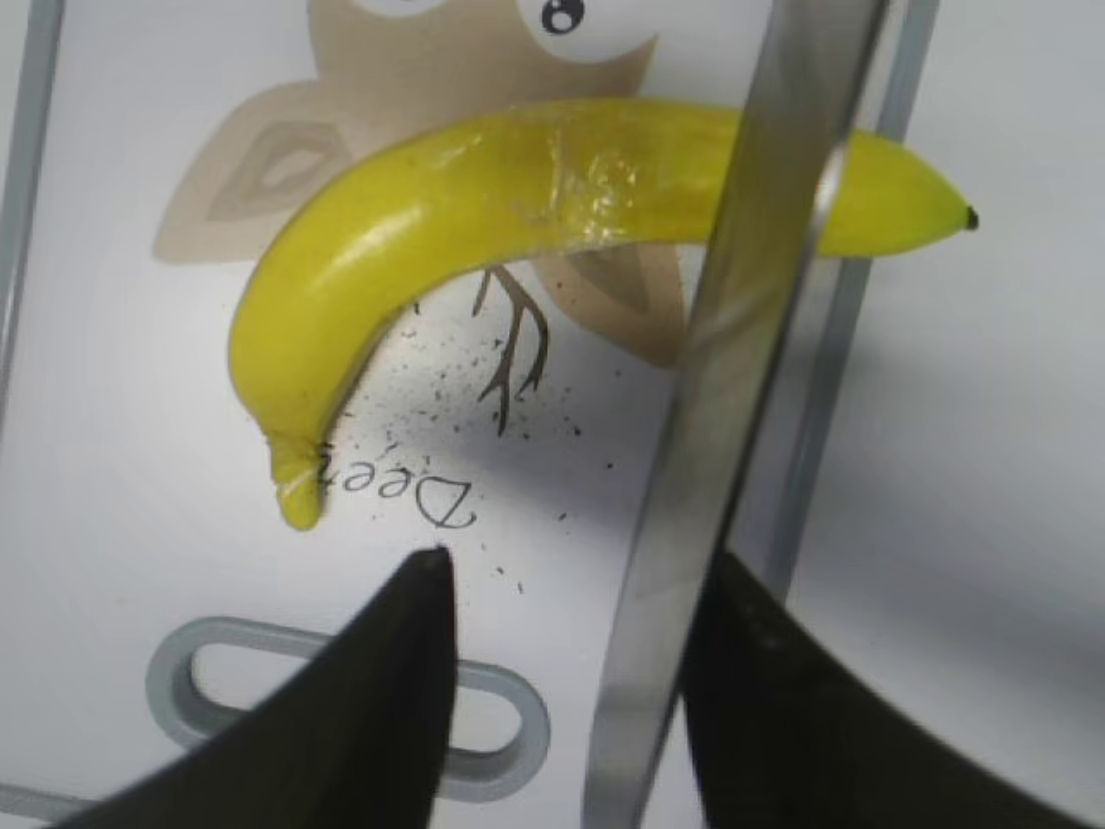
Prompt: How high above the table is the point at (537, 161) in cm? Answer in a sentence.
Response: It's 3.2 centimeters up.

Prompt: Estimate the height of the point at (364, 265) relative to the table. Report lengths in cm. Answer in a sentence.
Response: Its height is 3.3 centimeters.

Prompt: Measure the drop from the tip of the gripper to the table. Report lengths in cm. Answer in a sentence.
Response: I'd estimate 11.9 centimeters.

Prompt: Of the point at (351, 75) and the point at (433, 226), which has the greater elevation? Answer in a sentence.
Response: The point at (433, 226) is higher.

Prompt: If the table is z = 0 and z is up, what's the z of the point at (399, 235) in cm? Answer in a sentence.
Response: It's 3.4 centimeters up.

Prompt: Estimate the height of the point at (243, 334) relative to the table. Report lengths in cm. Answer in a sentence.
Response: Its height is 3.0 centimeters.

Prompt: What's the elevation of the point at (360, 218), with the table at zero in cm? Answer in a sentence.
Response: Its height is 3.3 centimeters.

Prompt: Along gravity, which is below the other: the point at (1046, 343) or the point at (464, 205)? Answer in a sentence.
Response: It's the point at (1046, 343).

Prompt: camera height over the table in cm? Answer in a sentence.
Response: The camera is at 23.0 centimeters.

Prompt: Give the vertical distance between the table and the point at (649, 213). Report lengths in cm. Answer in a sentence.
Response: It's 3.3 centimeters up.

